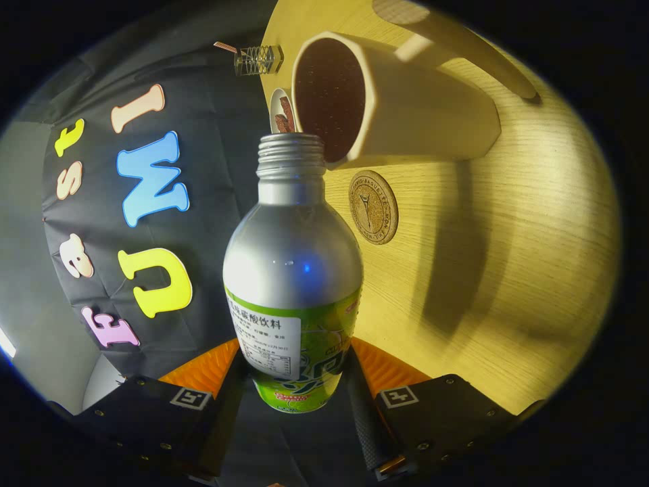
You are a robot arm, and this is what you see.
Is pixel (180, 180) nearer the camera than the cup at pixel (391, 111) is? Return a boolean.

False

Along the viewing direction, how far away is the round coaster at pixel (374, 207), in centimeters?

Roughly 25.7 cm.

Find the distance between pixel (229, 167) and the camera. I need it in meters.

Roughly 0.643 m.

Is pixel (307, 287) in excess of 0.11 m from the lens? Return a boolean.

False

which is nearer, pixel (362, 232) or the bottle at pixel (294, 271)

The bottle at pixel (294, 271).

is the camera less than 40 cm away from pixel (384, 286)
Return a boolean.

True

